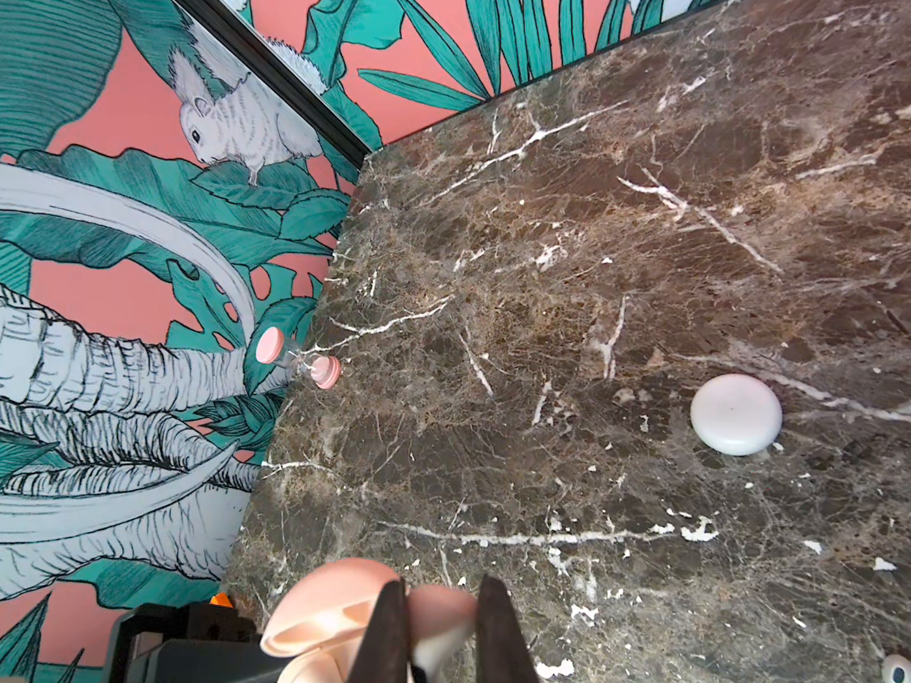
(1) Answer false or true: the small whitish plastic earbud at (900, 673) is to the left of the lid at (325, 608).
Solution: false
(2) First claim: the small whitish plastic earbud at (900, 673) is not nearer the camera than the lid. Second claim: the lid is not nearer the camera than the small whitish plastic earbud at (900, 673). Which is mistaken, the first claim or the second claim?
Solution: the second claim
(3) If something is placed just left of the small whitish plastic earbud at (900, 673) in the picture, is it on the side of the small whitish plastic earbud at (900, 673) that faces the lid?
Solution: yes
